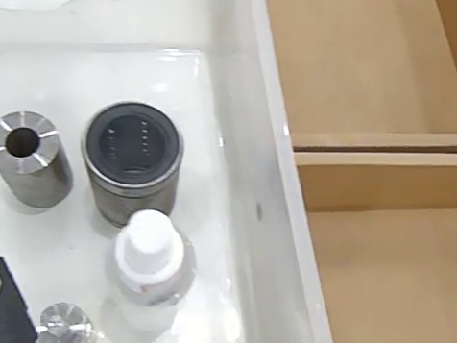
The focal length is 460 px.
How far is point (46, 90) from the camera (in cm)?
31.1
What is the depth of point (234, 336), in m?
0.289
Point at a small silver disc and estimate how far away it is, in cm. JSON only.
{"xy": [64, 328], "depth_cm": 22.6}
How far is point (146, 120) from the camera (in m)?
0.248
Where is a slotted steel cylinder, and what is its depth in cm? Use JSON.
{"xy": [26, 162], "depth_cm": 24.2}
